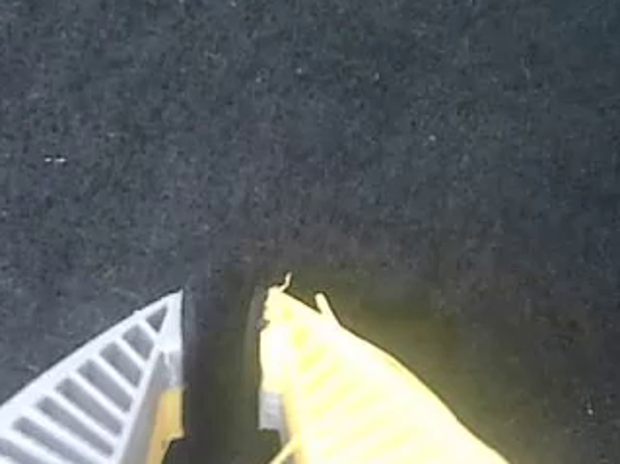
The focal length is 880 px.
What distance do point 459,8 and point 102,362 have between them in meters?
0.08

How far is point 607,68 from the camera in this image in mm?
143

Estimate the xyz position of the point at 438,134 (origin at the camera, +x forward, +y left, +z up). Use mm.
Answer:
(140, -20, 15)

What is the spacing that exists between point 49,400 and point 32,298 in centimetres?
3.3

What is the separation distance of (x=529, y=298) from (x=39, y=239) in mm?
76

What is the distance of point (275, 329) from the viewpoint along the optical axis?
0.400ft

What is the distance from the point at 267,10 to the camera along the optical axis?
136 millimetres

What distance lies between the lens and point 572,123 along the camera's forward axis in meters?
0.14

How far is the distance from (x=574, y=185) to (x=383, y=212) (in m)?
0.03

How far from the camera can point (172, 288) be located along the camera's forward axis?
0.13 meters

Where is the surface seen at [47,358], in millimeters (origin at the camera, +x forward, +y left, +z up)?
(132, 39, -19)

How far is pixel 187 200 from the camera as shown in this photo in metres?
0.14

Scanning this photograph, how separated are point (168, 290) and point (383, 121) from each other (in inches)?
1.68

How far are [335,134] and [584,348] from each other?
52 mm

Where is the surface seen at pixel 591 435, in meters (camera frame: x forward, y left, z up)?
(0.143, -0.044, -0.032)

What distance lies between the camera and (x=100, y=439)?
9.8 centimetres

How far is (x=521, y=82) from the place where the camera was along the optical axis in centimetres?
14.1

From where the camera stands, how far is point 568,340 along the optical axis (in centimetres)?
14.2
